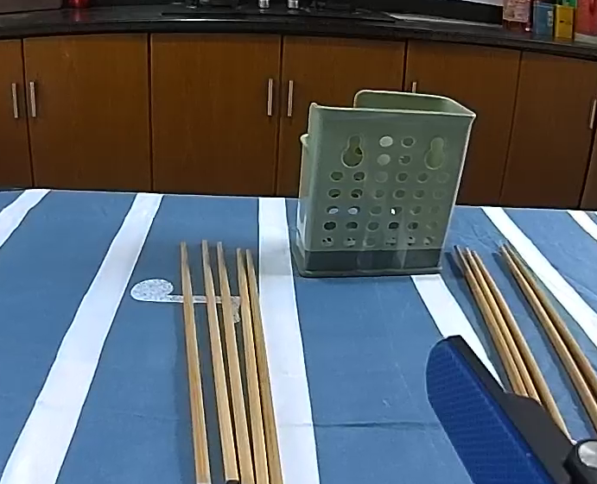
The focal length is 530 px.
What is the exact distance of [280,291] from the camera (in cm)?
42.0

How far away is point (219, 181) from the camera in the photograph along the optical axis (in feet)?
5.264

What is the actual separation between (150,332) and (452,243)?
0.310 meters

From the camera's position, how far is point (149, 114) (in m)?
1.473

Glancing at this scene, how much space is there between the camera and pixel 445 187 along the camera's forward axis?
0.427 meters

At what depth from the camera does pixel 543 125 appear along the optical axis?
168.6 cm

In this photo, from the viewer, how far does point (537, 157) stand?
1737 millimetres

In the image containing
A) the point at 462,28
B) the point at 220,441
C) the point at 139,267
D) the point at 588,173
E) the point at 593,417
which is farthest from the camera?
the point at 588,173

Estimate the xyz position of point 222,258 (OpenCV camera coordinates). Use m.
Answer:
(-0.064, 0.014, 0.450)

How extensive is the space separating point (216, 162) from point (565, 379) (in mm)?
1356

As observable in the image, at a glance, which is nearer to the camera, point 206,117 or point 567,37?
point 206,117

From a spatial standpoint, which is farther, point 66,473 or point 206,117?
point 206,117

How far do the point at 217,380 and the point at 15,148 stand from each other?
56.70 inches

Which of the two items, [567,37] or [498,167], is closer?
[498,167]

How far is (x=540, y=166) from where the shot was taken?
1.756 m

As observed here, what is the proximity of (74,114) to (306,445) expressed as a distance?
1412 mm

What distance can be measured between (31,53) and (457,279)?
137.4 cm

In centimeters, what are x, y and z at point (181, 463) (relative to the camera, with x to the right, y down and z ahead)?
(-5.7, 11.7, 25.6)

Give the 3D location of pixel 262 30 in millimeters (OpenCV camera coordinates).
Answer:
(-91, -594, 1421)

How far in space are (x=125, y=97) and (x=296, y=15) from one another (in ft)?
1.866

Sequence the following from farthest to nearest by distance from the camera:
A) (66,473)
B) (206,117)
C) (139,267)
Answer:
(206,117)
(139,267)
(66,473)

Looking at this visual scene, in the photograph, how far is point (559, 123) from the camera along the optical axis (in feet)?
5.553

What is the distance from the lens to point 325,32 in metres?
1.451
